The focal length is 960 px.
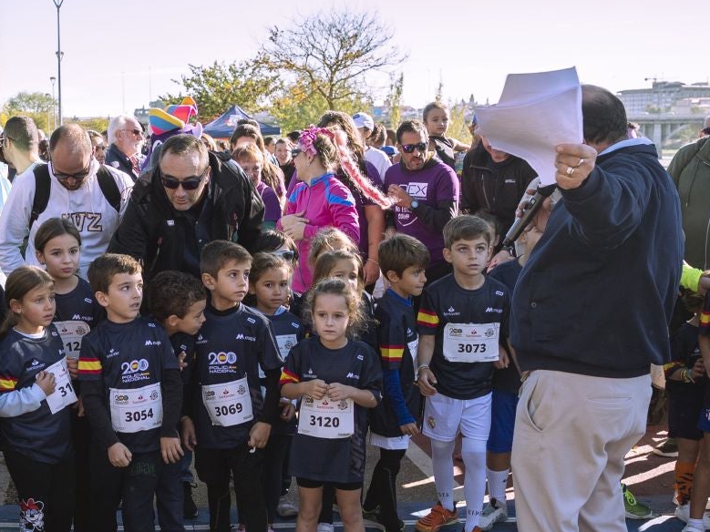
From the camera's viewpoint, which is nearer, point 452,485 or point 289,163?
point 452,485

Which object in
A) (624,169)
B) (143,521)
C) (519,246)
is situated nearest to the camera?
(624,169)

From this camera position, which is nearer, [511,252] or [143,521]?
[143,521]

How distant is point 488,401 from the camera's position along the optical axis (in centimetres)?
503

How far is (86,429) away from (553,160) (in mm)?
2583

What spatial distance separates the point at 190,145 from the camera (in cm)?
481

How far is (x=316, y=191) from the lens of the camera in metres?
6.64

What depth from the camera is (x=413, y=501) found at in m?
5.68

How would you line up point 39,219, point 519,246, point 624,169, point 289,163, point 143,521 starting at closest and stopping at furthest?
1. point 624,169
2. point 143,521
3. point 39,219
4. point 519,246
5. point 289,163

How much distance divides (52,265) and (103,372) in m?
0.64

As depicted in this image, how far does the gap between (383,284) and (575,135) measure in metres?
2.69

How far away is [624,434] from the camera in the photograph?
3.54 m

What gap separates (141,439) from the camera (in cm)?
419

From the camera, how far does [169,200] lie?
4.93 meters

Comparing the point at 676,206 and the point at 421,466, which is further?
the point at 421,466

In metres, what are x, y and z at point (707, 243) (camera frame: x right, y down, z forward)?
(2.19, -0.13, 6.80)

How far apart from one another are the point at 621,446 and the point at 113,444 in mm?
2021

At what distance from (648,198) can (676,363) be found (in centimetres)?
235

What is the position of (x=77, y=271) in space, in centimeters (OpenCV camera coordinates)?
(-136, 3, 452)

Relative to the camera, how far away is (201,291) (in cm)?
437

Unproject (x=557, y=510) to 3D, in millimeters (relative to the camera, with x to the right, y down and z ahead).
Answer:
(671, 847, 3498)

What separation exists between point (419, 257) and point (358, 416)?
35.0 inches

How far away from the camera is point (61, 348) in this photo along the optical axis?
4.11 metres
